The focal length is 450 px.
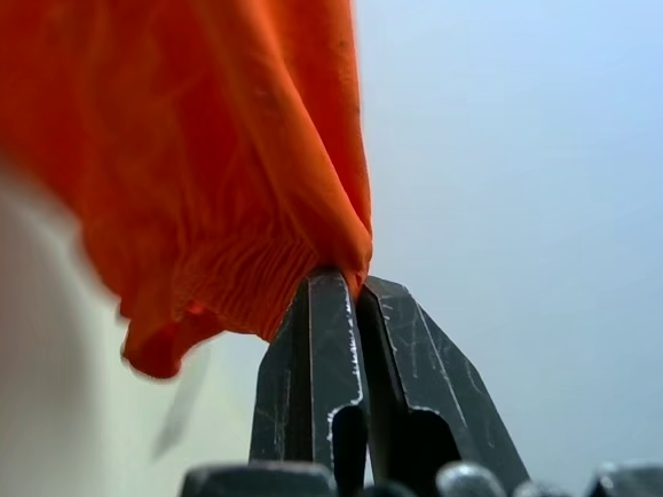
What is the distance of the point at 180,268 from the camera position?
0.134 meters

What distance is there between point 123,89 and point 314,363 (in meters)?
0.125

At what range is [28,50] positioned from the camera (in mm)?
161

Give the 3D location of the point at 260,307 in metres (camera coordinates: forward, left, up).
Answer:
(0.112, 0.018, -0.015)

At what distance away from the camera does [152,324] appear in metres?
0.148

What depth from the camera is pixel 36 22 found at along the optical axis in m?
0.156

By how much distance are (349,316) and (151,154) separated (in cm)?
10.1

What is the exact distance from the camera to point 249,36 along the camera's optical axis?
0.086m

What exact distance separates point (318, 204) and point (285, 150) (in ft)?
0.039

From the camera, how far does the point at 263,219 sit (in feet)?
0.350

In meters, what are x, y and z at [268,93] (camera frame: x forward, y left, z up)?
(0.085, 0.012, 0.029)

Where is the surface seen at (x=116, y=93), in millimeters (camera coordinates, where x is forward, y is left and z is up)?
(147, 71, 51)

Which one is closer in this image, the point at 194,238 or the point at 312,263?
the point at 312,263

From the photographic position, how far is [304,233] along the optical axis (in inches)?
3.60

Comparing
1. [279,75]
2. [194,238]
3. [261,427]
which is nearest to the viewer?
[261,427]

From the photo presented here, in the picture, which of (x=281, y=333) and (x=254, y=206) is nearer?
(x=281, y=333)

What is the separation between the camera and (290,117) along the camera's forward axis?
3.36 inches

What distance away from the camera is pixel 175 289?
0.452ft

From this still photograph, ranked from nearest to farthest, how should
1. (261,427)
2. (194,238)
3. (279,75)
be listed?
(261,427), (279,75), (194,238)

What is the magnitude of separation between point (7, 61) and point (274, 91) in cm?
14.1

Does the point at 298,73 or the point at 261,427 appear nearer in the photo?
the point at 261,427
